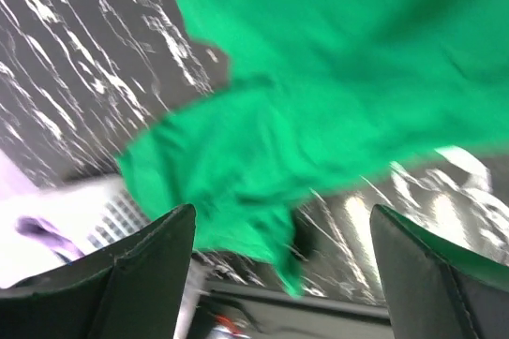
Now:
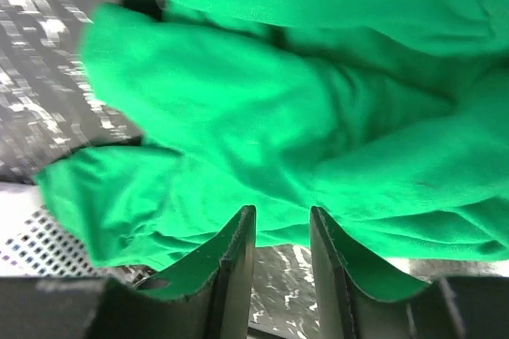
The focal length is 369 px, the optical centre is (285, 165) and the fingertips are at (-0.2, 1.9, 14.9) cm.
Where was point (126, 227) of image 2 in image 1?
[208, 194]
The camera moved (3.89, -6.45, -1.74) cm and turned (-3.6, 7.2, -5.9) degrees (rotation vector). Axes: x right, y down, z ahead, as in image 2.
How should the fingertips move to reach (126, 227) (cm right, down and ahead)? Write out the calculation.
In image 1: (208, 194)
Lens distortion: small
With the camera's turn undone = (208, 194) rotated by (3.6, -7.2, 5.9) degrees = (157, 161)
Shift in y = 161 − 227 = -66 px
Pixels from centre = 161 − 165 = -4 px
Depth = (focal length × move down − pixels from centre × move ahead) ÷ shift = (369 × (-6.45) − (-4) × (-1.74)) ÷ (-66) = (-2380.05 − 6.96) ÷ (-66) = -2387.01 ÷ (-66) = 36.2 cm
Right of the camera ≈ -15.8 cm
Down from the camera ≈ 6.1 cm
Offset = (right, down, depth) − fingertips = (-15.8, 6.1, 36.2) − (-0.2, 1.9, 14.9) = (-15.6, 4.2, 21.3) cm
If I closed now, would that point be between the fingertips? no
